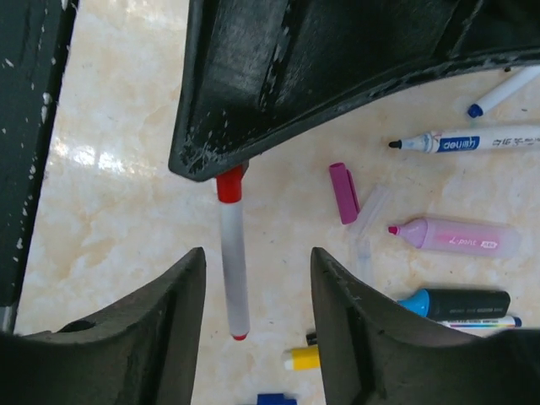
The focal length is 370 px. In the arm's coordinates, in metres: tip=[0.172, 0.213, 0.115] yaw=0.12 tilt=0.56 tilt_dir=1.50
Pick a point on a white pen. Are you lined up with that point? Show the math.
White pen: at (508, 88)
Spot straight below the gripper: (242, 187)
Gap right in the picture: about 0.175 m
Gap up in the picture: about 0.067 m
Picture right, in the arm's axes = (cos(yaw), sin(yaw)) = (cos(0.12), sin(0.12)) = (0.993, 0.120)
Picture up, in the arm's axes = (-sin(yaw), cos(yaw)) = (-0.120, 0.993)
Move = gap right * picture right + gap up * picture up = 0.175 * (0.993, 0.120) + 0.067 * (-0.120, 0.993) = (0.166, 0.088) m
Target = tip + move = (0.172, 0.213) + (0.166, 0.088) = (0.338, 0.301) m
Distance to move = sqrt(0.166^2 + 0.088^2) = 0.188 m
Lined up (within 0.02 m)? 0.188 >= 0.02, so no
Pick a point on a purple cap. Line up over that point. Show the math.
Purple cap: at (341, 177)
Spot straight below the gripper: (242, 187)
Gap right in the picture: about 0.065 m
Gap up in the picture: about 0.008 m
Picture right, in the arm's axes = (cos(yaw), sin(yaw)) = (cos(0.12), sin(0.12)) = (0.993, 0.120)
Picture up, in the arm's axes = (-sin(yaw), cos(yaw)) = (-0.120, 0.993)
Move = gap right * picture right + gap up * picture up = 0.065 * (0.993, 0.120) + 0.008 * (-0.120, 0.993) = (0.064, 0.016) m
Target = tip + move = (0.172, 0.213) + (0.064, 0.016) = (0.236, 0.229) m
Distance to move = sqrt(0.064^2 + 0.016^2) = 0.066 m
Lined up before the move (within 0.02 m)? 0.066 >= 0.02, so no
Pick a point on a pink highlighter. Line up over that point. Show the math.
Pink highlighter: at (433, 234)
Spot straight below the gripper: (242, 187)
Gap right in the picture: about 0.135 m
Gap up in the picture: about -0.033 m
Picture right, in the arm's axes = (cos(yaw), sin(yaw)) = (cos(0.12), sin(0.12)) = (0.993, 0.120)
Picture up, in the arm's axes = (-sin(yaw), cos(yaw)) = (-0.120, 0.993)
Move = gap right * picture right + gap up * picture up = 0.135 * (0.993, 0.120) + (-0.033) * (-0.120, 0.993) = (0.138, -0.017) m
Target = tip + move = (0.172, 0.213) + (0.138, -0.017) = (0.310, 0.196) m
Distance to move = sqrt(0.138^2 + (-0.017)^2) = 0.139 m
Lined up before the move (within 0.02 m)? 0.139 >= 0.02, so no
